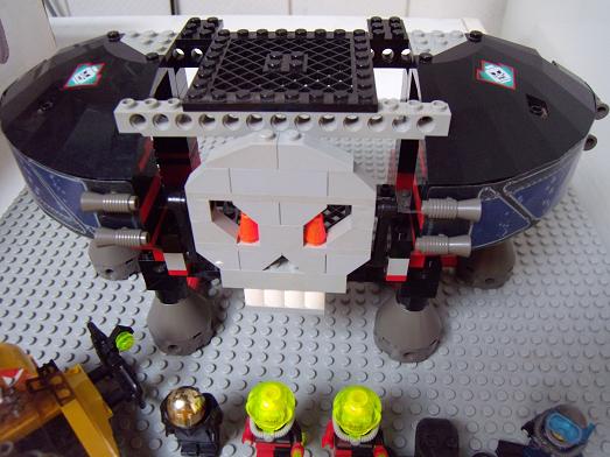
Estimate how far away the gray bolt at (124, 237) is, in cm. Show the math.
Endpoints: (93, 235), (148, 239)
Real span ≈ 2.0 cm
Span in pixels = √((148 − 93)² + (239 − 235)²) = 55 px
Focal length ≈ 490 px
Distance = focal length × real span ÷ span in pixels = 490 × 2.0 ÷ 55 = 17.8 cm
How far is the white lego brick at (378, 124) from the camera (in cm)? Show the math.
Endpoints: (114, 116), (450, 120)
Real span ≈ 11.4 cm
Span in pixels = √((450 − 114)² + (120 − 116)²) = 336 px
Distance = focal length × real span ÷ span in pixels = 490 × 11.4 ÷ 336 = 16.6 cm
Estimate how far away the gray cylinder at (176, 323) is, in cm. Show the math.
Endpoints: (146, 322), (213, 322)
Real span ≈ 3.3 cm
Span in pixels = 213 − 146 = 67 px
Distance = focal length × real span ÷ span in pixels = 490 × 3.3 ÷ 67 = 24.1 cm
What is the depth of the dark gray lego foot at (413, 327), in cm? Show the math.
Endpoints: (373, 329), (444, 329)
Real span ≈ 3.4 cm
Span in pixels = 444 − 373 = 71 px
Distance = focal length × real span ÷ span in pixels = 490 × 3.4 ÷ 71 = 23.5 cm
